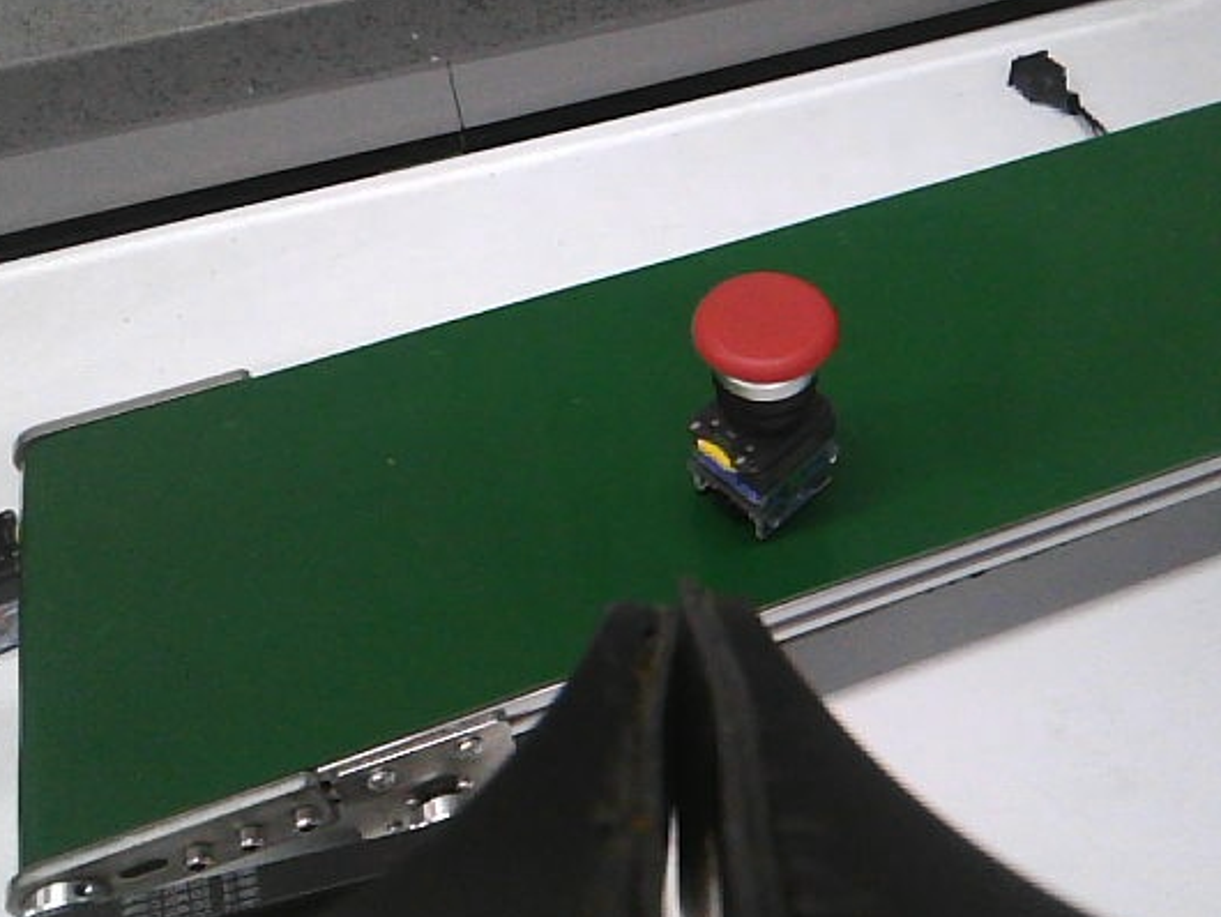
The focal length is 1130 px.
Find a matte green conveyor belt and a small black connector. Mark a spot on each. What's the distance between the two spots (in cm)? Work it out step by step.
Matte green conveyor belt: at (302, 565), depth ≈ 34.4 cm
Small black connector: at (1040, 77), depth ≈ 57.1 cm
Difference across the image ≈ 36.8 cm
Depth difference = 57.1 − 34.4 = 22.7 cm
Straight-line distance = √(difference across the image² + depth difference²) = √(36.8² + 22.7²) = 43.2 cm
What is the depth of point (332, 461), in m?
0.369
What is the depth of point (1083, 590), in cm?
40.0
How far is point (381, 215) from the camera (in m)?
0.545
